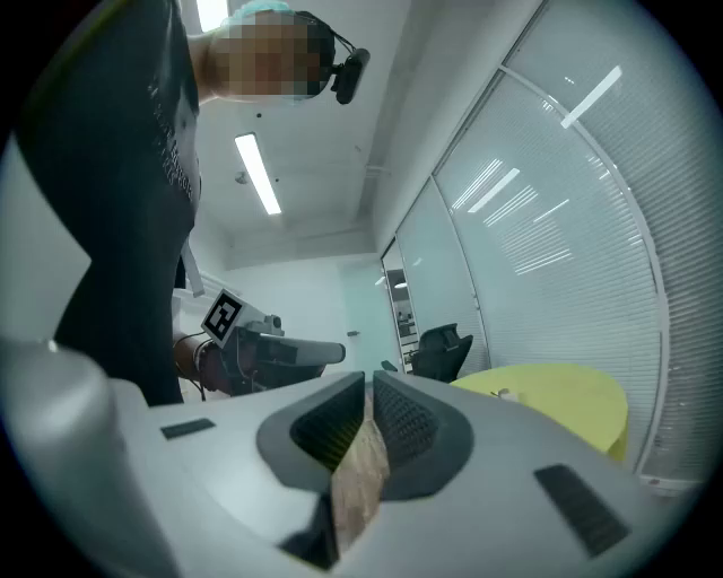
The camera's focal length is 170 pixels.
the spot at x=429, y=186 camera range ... 1.5 m
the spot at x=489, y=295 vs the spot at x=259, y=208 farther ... the spot at x=259, y=208
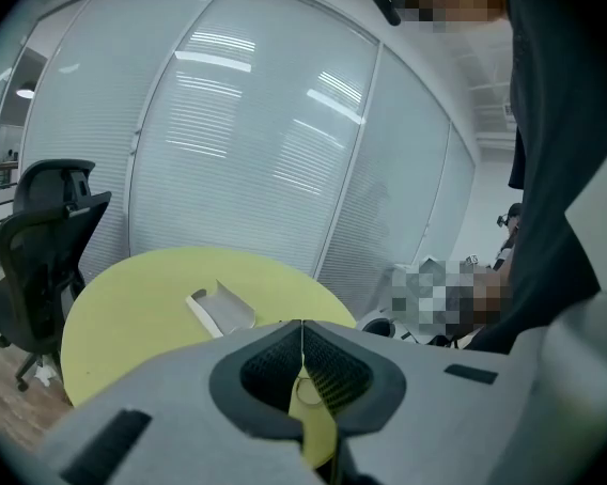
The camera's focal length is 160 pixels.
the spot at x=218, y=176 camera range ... 0.7 m
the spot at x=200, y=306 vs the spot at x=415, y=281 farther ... the spot at x=200, y=306
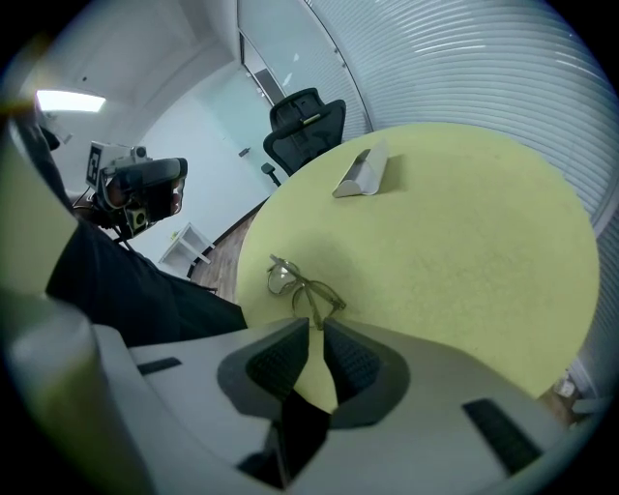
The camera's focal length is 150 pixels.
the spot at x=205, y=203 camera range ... 2.2 m
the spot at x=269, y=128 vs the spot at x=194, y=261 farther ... the spot at x=194, y=261
